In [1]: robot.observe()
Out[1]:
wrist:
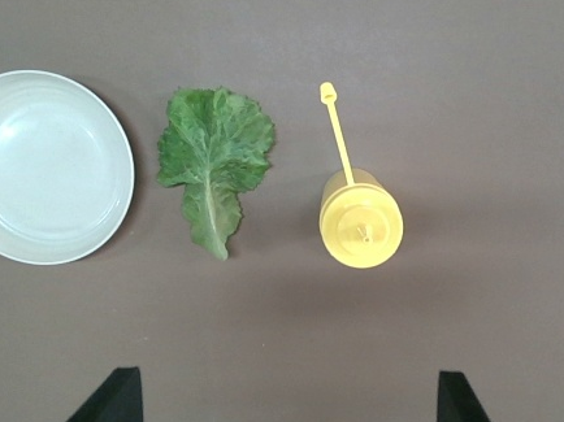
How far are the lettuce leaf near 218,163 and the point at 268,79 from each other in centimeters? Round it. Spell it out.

Ten centimetres.

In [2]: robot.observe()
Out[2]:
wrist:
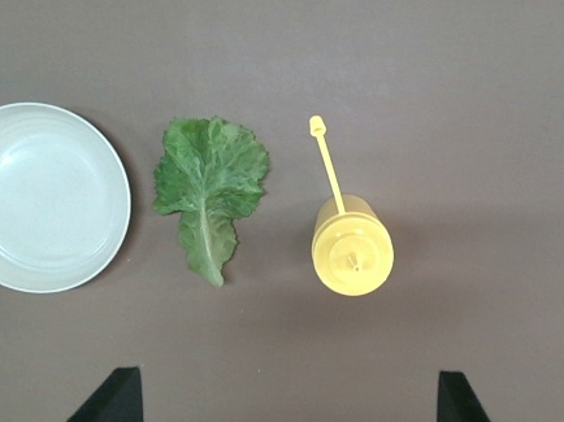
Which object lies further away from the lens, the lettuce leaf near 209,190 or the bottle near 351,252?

The lettuce leaf.

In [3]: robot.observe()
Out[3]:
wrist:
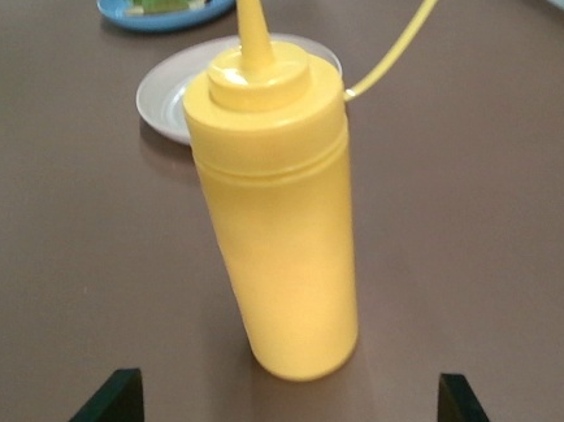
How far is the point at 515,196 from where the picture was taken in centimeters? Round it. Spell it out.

Thirty-six centimetres.

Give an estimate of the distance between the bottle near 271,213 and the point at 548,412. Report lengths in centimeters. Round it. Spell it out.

Eighteen centimetres.

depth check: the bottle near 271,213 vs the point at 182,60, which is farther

The point at 182,60.

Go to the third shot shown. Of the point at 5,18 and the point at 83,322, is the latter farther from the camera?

No.

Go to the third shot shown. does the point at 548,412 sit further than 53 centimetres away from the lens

No.

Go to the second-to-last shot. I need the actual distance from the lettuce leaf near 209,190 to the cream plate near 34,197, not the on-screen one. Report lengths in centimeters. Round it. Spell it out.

Nineteen centimetres.

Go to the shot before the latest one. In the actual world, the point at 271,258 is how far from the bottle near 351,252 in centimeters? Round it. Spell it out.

Nineteen centimetres.

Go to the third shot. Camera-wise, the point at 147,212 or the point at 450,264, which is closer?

The point at 450,264.

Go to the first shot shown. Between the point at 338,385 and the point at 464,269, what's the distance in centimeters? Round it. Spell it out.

Nineteen centimetres.

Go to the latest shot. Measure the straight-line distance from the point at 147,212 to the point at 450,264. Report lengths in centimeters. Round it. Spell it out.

Twenty-three centimetres.

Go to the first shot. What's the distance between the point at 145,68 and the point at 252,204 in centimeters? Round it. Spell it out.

Eighteen centimetres.

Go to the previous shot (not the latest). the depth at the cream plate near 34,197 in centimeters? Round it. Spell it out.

Fifty-six centimetres.

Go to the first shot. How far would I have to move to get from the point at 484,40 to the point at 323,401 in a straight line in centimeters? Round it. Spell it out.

Forty-three centimetres.

